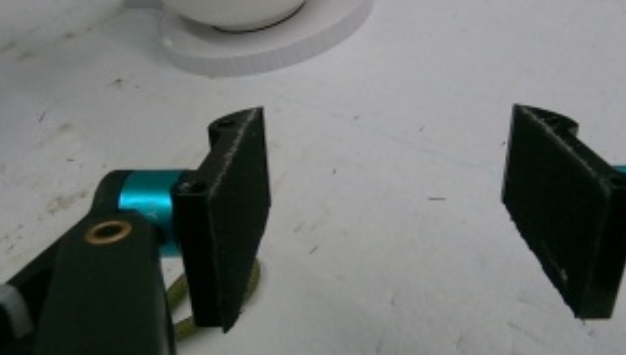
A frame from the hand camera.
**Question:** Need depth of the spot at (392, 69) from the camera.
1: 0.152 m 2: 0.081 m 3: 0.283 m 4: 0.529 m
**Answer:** 3

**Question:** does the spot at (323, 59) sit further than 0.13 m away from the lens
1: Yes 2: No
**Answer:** 1

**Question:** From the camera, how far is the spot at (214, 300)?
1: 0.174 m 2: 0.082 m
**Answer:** 2

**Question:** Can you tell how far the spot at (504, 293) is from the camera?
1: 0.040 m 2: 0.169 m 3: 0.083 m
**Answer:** 2

